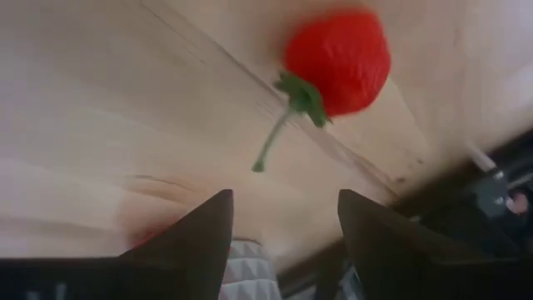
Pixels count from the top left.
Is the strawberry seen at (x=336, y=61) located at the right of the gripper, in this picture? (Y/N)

Y.

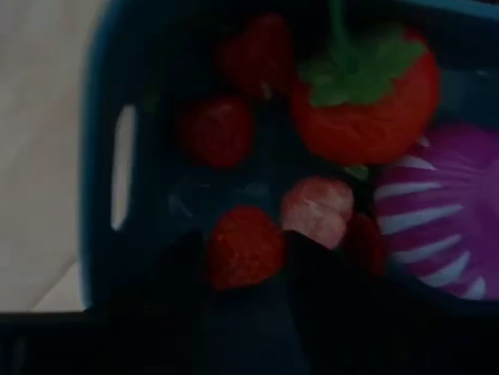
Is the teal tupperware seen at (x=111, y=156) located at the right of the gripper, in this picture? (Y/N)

N.

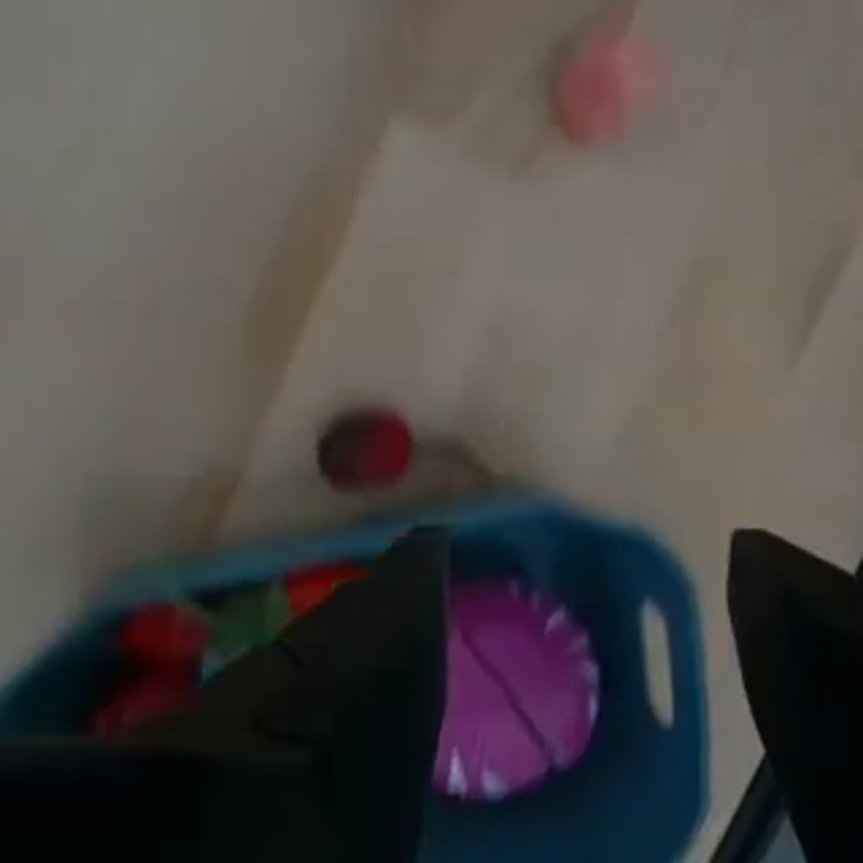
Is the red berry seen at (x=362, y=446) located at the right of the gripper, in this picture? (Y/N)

N.

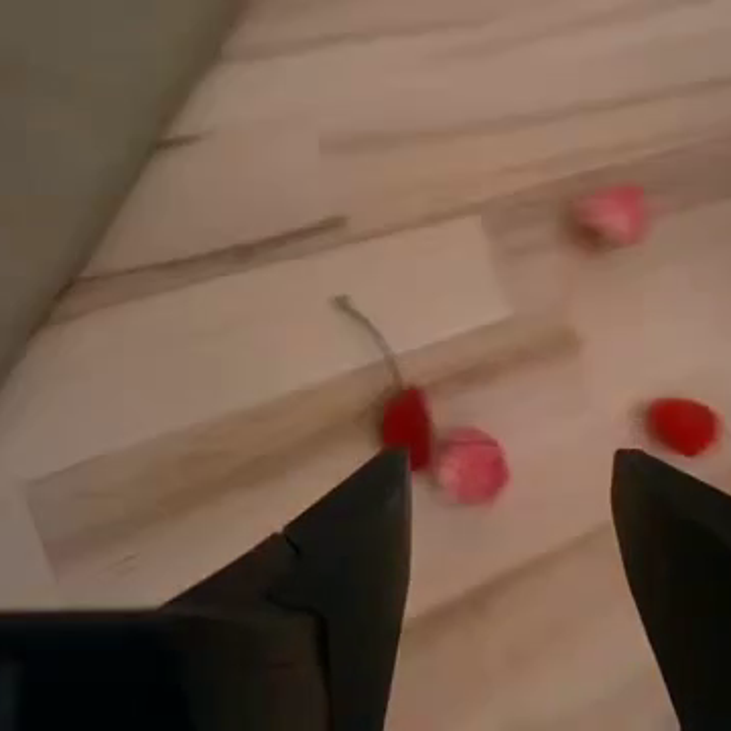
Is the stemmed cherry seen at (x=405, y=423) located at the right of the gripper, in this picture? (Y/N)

N.

